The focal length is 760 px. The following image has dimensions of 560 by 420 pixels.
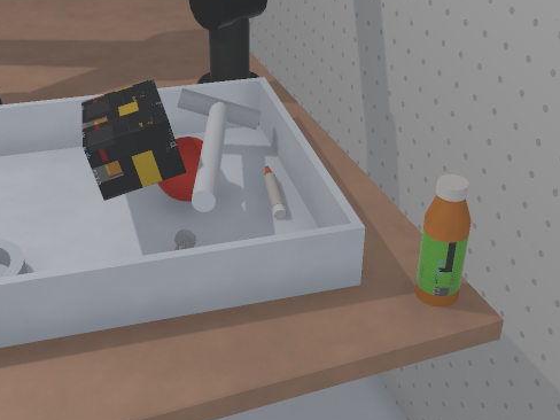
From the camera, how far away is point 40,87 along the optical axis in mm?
1246

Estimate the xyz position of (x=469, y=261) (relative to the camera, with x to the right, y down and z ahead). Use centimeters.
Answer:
(30.5, 8.1, 123.0)

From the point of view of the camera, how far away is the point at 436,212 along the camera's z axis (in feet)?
2.452

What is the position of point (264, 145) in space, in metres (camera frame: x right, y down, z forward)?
(-0.022, -0.093, 1.082)

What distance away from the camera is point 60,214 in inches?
36.56

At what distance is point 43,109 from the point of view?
3.370 feet

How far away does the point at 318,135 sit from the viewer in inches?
43.84

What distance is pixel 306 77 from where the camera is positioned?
172.9 centimetres

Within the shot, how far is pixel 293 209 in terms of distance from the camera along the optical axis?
0.943 metres

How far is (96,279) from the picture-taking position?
0.727 m

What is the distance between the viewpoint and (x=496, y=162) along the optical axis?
3.637 ft

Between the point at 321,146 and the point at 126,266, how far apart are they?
0.438 meters

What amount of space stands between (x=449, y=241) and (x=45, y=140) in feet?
1.940

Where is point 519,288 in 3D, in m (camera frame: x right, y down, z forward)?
(0.348, 0.114, 1.118)
